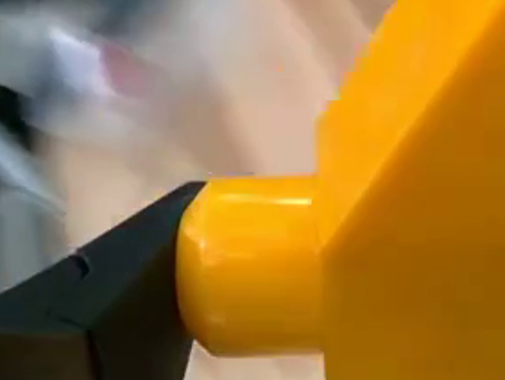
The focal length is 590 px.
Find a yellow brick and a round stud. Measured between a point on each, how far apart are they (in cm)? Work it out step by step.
Yellow brick: at (491, 160), depth ≈ 6.3 cm
Round stud: at (240, 273), depth ≈ 7.7 cm
Offset across the image ≈ 3.3 cm
Depth offset = 7.7 - 6.3 = 1.4 cm
Distance = √(offset across the image² + depth offset²) = √(3.3² + 1.4²) = 3.6 cm
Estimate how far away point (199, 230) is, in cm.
8.1
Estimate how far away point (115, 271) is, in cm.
7.1
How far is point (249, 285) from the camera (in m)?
0.08
